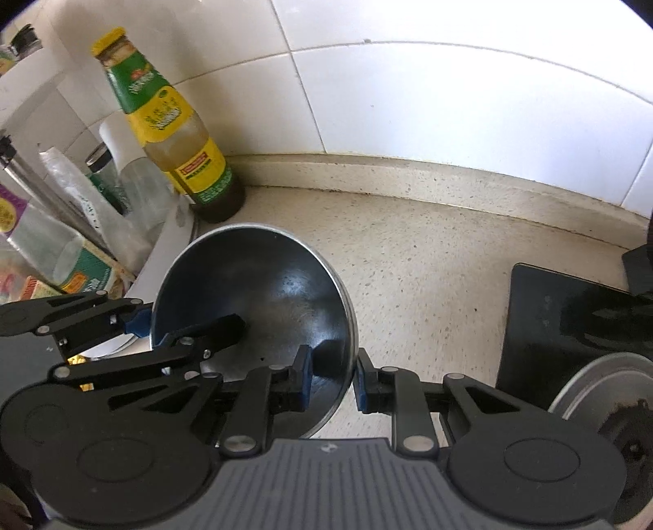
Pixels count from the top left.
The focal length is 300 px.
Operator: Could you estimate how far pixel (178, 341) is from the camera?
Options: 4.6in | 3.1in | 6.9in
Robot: 4.6in
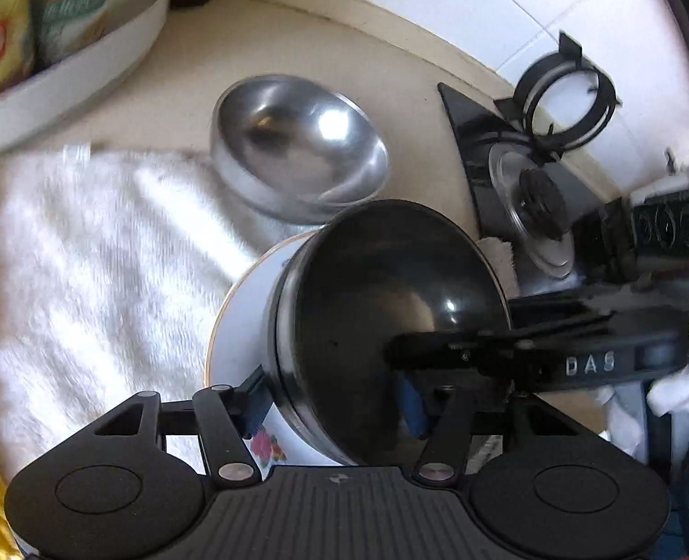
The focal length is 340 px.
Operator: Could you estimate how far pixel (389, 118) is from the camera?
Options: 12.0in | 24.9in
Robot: 12.0in
